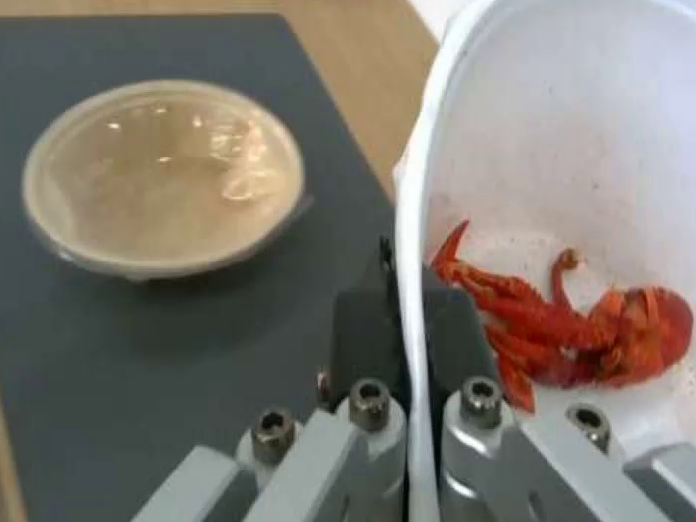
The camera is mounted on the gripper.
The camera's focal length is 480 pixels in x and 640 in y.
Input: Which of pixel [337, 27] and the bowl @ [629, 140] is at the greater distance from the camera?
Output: Pixel [337, 27] is farther.
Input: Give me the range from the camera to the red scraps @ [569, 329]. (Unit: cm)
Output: 18.6 cm, roughly.
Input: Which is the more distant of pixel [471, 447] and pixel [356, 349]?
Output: Pixel [356, 349].
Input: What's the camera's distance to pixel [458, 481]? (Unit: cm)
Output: The camera is 9.1 cm from pixel [458, 481].
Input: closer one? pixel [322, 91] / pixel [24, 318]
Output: Pixel [24, 318] is closer to the camera.
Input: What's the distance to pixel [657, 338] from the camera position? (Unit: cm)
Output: Pixel [657, 338] sits about 19.7 cm away.
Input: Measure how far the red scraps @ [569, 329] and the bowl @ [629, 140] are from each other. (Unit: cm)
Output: Approximately 6.5 cm.
